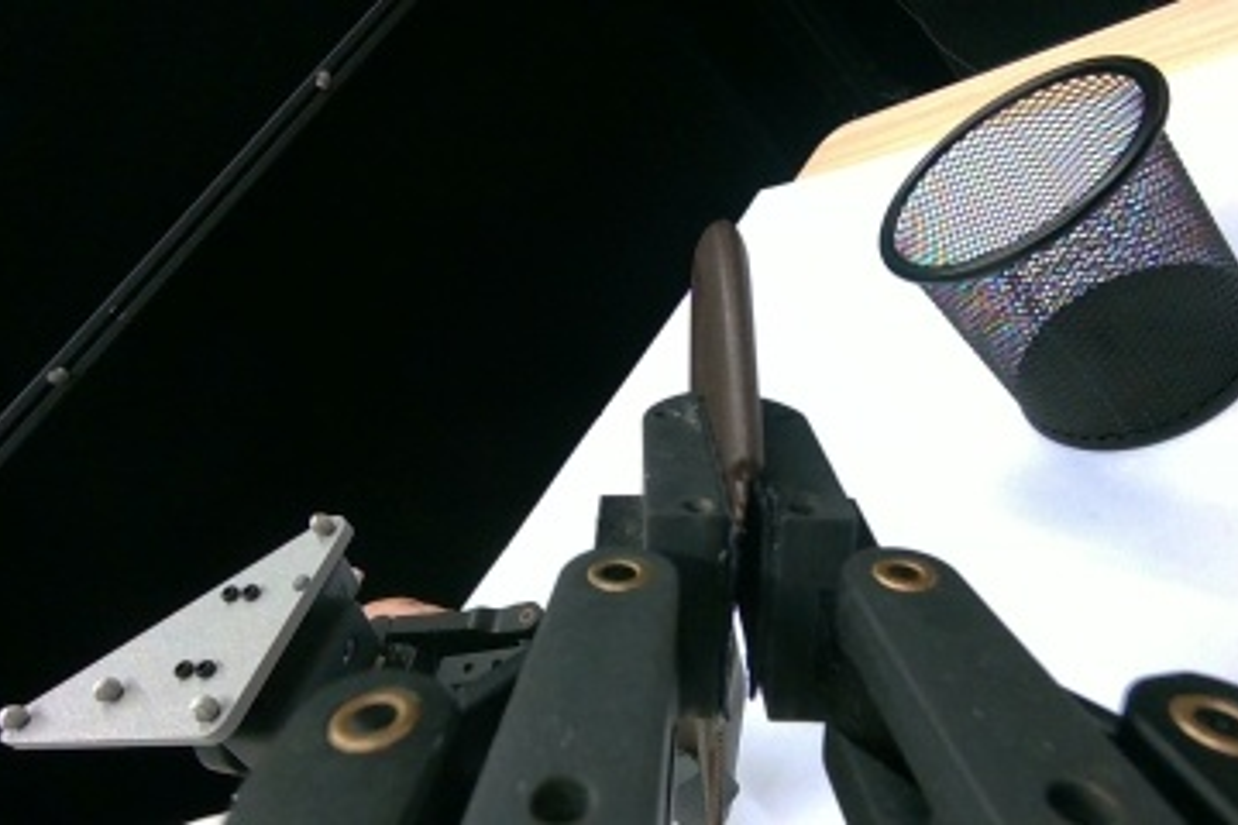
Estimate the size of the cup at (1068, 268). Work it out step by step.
True size ≈ 12.7 cm
Edge pixels: (994, 105), (1148, 443)
Size in the image = √((1148 - 994)² + (443 - 105)²) = 371 px
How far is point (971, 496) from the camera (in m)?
0.29
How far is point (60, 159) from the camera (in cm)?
94.1
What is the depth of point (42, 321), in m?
0.96
